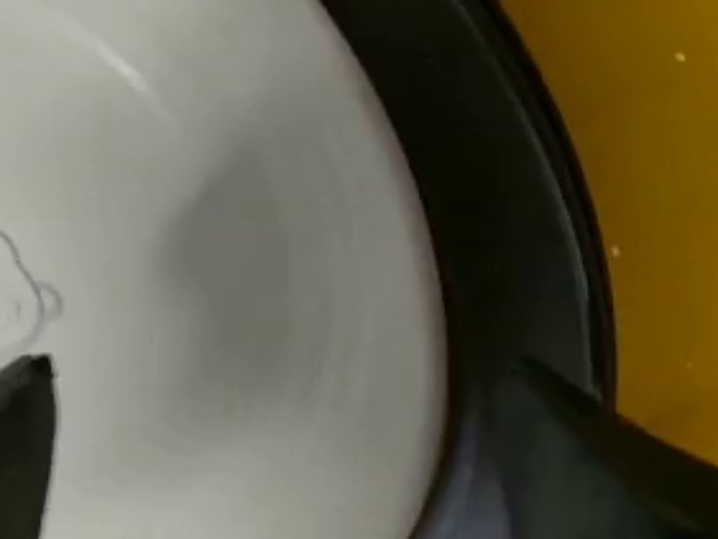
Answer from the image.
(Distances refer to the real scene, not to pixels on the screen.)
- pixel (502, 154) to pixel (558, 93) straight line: 5 cm.
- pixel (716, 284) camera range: 19 cm.
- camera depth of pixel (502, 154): 14 cm.
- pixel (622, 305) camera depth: 19 cm.
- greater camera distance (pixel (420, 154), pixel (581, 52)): Pixel (581, 52).
